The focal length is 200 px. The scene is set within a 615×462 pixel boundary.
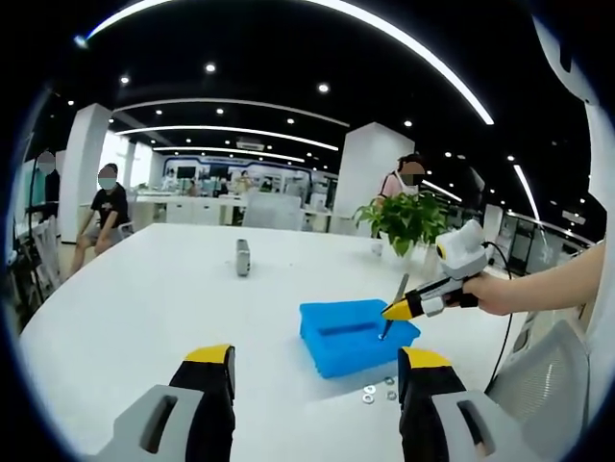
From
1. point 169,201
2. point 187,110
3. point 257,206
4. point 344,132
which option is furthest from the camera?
point 344,132

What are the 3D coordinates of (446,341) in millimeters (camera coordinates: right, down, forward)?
(268, 190, 333)

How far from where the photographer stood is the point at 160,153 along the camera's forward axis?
4.079 meters

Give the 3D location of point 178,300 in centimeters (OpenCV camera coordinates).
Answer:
(-27.7, 9.9, 32.3)

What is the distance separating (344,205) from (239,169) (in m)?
2.951

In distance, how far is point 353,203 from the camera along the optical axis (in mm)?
3310

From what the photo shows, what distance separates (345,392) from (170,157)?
6404mm

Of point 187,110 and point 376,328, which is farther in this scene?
point 187,110

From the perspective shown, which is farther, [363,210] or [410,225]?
[363,210]

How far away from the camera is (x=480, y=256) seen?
22.0 cm

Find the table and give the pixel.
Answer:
[144,307]

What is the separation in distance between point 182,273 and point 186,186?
497.0cm

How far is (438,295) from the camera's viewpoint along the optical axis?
0.803 ft

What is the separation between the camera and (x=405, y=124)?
2.785 metres

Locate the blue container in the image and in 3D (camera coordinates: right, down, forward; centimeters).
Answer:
[337, 353], at (2.3, 12.3, 22.0)

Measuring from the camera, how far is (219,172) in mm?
4462

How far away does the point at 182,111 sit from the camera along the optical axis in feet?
8.956

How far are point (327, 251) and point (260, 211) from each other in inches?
39.22

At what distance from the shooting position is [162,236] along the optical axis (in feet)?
2.207
